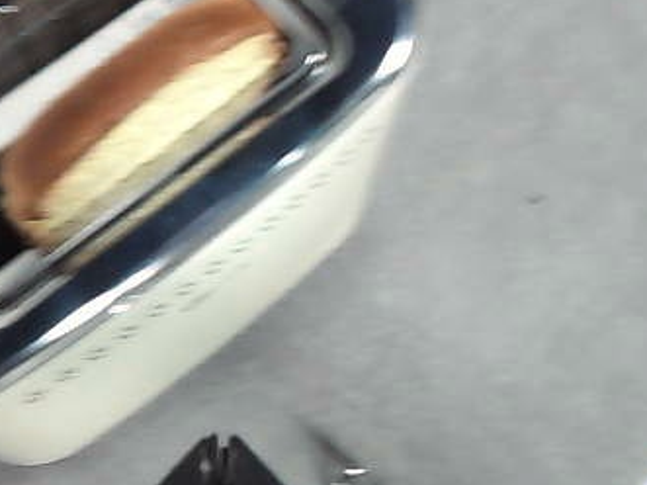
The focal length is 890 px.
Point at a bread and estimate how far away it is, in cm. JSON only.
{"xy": [190, 75], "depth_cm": 29.8}
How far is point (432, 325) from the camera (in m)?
0.474
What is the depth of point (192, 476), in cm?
11.5
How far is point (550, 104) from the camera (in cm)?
51.2
